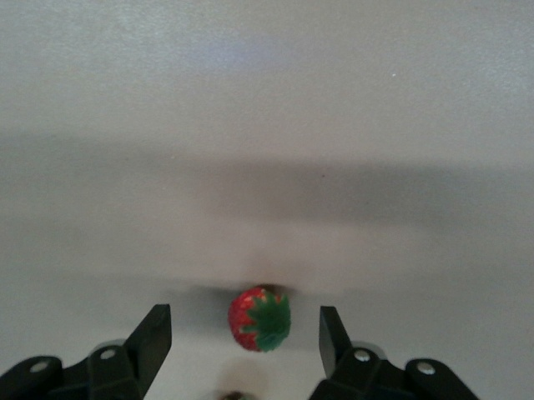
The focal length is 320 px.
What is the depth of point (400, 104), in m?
0.151
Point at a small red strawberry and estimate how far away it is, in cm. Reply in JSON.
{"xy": [259, 314], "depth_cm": 15.9}
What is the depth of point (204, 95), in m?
0.151
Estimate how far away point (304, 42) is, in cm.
14.4
